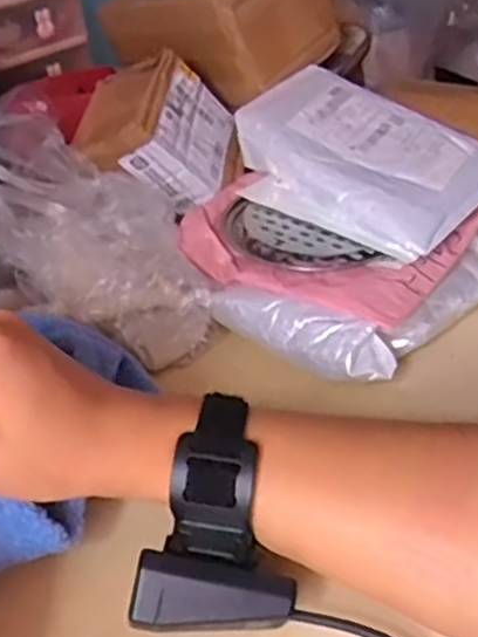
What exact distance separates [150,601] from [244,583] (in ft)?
0.133

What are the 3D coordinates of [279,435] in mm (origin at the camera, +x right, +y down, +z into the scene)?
(18, 51, 325)

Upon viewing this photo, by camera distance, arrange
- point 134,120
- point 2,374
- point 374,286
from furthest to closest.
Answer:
1. point 134,120
2. point 374,286
3. point 2,374

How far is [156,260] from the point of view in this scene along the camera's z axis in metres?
0.514

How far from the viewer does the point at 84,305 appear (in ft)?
1.660

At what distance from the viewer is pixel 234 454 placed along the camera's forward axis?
12.47 inches

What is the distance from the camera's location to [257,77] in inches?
23.53

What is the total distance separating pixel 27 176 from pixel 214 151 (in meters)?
0.151

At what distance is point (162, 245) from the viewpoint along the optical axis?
1.727 ft

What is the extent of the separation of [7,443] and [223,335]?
24.1 centimetres

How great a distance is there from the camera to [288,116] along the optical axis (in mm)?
562

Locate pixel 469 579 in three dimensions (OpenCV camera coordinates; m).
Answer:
(0.094, 0.106, 0.300)

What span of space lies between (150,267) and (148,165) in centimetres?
9.4

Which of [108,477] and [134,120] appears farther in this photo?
[134,120]

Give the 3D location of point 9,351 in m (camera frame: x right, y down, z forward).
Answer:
(-0.093, 0.014, 0.299)

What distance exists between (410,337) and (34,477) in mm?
272

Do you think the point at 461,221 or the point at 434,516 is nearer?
the point at 434,516

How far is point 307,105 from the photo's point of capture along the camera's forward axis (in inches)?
22.50

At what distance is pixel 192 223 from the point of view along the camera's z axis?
0.548 meters

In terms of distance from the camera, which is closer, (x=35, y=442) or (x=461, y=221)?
(x=35, y=442)

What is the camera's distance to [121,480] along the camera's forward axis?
1.047 ft

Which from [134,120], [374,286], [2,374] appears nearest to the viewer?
[2,374]

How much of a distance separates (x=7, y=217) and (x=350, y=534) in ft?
1.083
